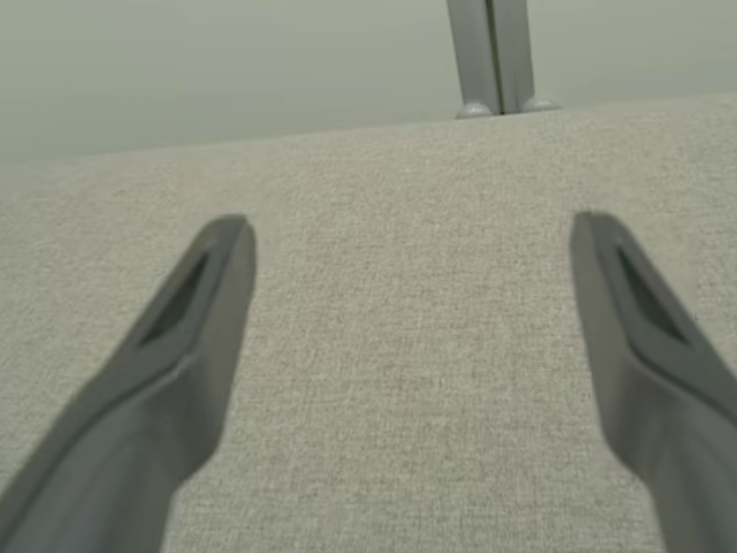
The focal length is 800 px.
The extra depth of the surface at (57, 185) over the surface at (356, 244) is 5.4 inches.
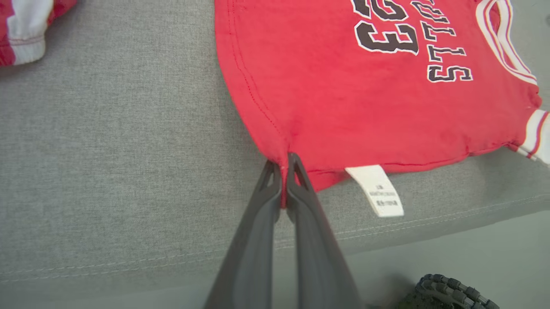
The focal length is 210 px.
The extra depth of the surface at (252, 17) over the surface at (225, 156) is 1.2 inches.
